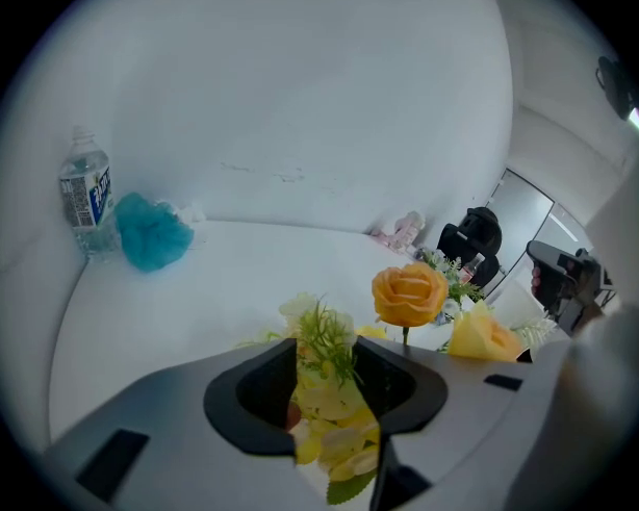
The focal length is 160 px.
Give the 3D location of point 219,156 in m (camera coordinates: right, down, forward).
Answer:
(-0.196, -0.192, 0.246)

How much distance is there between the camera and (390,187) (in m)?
0.535

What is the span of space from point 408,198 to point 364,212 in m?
0.267

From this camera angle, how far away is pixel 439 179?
2.158 feet

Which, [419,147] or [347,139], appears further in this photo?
[419,147]

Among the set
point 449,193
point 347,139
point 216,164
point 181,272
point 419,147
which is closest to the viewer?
point 181,272

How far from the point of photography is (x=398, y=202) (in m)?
0.617

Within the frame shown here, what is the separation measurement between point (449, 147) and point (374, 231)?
57.3 cm

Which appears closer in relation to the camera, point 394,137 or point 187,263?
point 187,263

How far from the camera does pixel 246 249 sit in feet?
0.940

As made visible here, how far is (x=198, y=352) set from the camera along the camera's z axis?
0.418 feet

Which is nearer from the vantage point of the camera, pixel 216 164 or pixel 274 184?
pixel 216 164

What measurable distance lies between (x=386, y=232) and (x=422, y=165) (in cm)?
33.8

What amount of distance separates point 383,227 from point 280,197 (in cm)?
50.3

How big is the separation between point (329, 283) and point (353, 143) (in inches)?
14.21

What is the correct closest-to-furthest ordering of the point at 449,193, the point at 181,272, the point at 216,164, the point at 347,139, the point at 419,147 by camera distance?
the point at 181,272 < the point at 216,164 < the point at 347,139 < the point at 419,147 < the point at 449,193

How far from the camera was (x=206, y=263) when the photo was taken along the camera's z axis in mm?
222

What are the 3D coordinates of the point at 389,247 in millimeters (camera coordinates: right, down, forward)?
(289, -34, 610)

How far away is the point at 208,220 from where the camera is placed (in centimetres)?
30.8

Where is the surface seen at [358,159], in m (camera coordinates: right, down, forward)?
(0.109, -0.273, 0.397)

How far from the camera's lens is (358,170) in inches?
16.59

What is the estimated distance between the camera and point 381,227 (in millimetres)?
679

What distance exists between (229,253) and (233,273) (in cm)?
5.0
